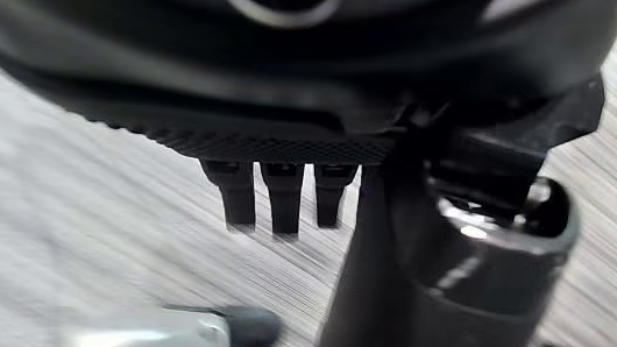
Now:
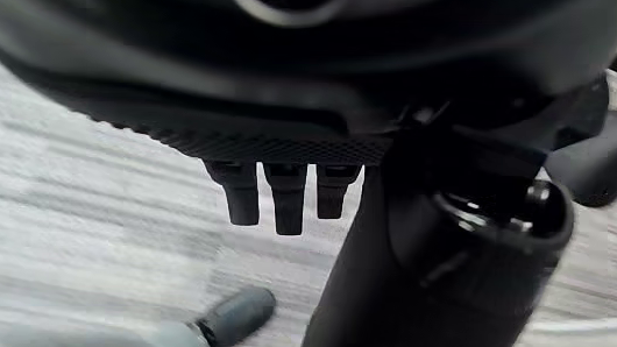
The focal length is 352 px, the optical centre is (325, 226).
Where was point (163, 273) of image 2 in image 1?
hidden
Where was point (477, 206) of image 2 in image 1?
on the gripper
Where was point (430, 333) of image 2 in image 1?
on the gripper
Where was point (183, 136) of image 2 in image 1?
on the gripper
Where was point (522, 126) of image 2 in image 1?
on the gripper
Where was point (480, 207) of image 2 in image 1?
on the gripper
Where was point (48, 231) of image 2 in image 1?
hidden
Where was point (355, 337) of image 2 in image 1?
on the gripper
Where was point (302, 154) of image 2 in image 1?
on the gripper
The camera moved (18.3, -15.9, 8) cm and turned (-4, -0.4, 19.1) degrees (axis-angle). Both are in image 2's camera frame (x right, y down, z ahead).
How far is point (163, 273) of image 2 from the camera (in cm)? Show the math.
Same point in image 1: hidden, so can't triangulate
Depth ~ 58.4 cm
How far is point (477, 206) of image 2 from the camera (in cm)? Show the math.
Same point in image 1: it moves with the camera, so can't triangulate
Depth ~ 6.0 cm
